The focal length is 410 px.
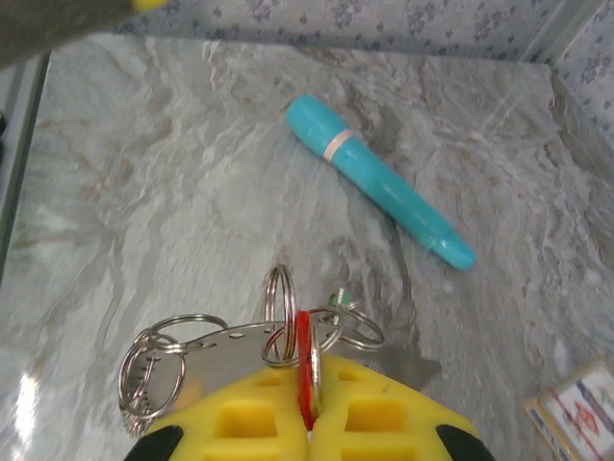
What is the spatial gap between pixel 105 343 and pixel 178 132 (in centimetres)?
21.9

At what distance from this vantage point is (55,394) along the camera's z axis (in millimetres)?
266

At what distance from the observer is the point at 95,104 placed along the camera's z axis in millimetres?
410

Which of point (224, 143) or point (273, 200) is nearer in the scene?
point (273, 200)

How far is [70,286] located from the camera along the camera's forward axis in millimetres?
306

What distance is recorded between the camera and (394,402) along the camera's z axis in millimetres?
71

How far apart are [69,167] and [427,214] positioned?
33.0 cm

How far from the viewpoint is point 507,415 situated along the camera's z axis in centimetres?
32.2

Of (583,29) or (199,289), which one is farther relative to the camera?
(583,29)

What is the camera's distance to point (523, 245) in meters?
0.425

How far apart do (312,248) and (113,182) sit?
0.621 ft

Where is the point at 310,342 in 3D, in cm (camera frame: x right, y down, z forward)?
(0.1, 2.1, 7.7)

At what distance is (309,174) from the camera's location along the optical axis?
417mm

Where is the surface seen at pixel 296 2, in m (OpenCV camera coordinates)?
(-0.014, -0.302, 0.531)

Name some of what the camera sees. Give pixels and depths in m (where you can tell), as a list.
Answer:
- turquoise cylinder [376, 179]: 0.390 m
- red key [303, 363]

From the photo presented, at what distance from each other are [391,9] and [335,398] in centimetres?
61.2

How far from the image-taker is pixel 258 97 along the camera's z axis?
465 millimetres
